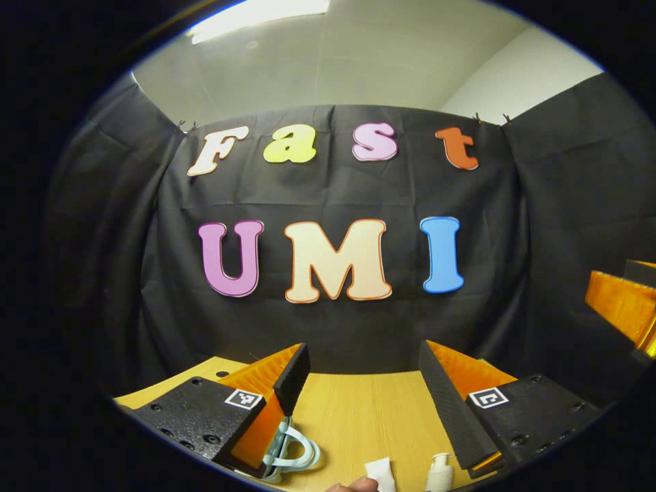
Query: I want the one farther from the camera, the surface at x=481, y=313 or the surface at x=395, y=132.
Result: surface at x=395, y=132
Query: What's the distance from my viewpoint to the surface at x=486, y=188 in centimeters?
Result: 72.6
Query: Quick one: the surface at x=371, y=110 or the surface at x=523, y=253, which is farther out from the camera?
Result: surface at x=371, y=110
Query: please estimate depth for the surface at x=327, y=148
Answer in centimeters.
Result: 78.7
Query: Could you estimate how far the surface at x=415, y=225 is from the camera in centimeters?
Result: 71.1
